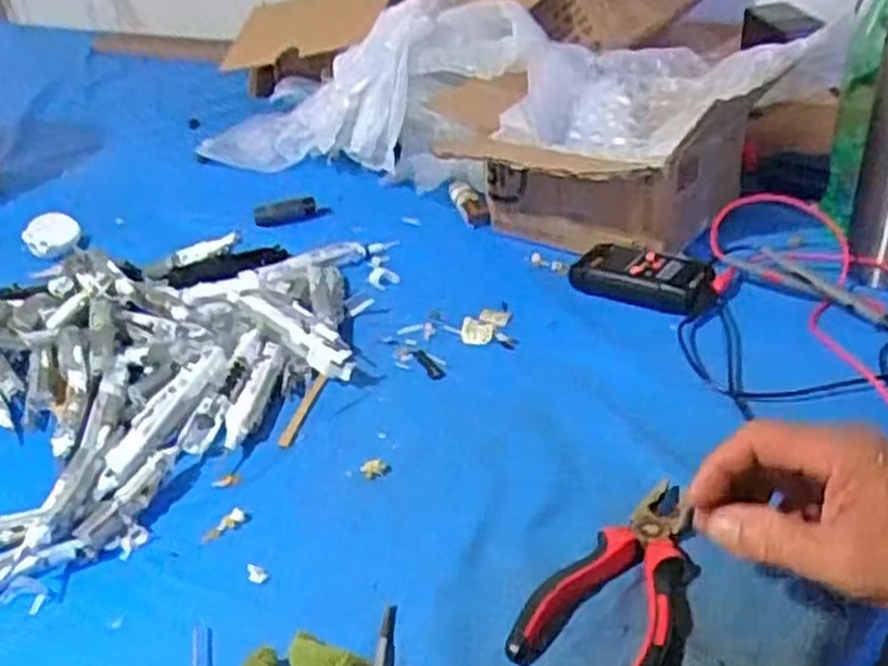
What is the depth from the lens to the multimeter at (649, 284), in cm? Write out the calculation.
Opposite edges: (569, 266), (714, 293)
Actual size parallel to the image plane: about 12.5 cm
Size in pixels = sqrt((714 - 569)^2 + (293 - 266)^2) = 147 px
Focal length: about 860 px
Depth = focal length * actual size / size in pixels = 860 * 12.5 / 147 = 73.1 cm
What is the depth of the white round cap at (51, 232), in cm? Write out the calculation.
Opposite edges: (20, 235), (82, 235)
Actual size parallel to the image plane: about 6.7 cm
Size in pixels = 82 - 20 = 62 px
Depth = focal length * actual size / size in pixels = 860 * 6.7 / 62 = 92.9 cm
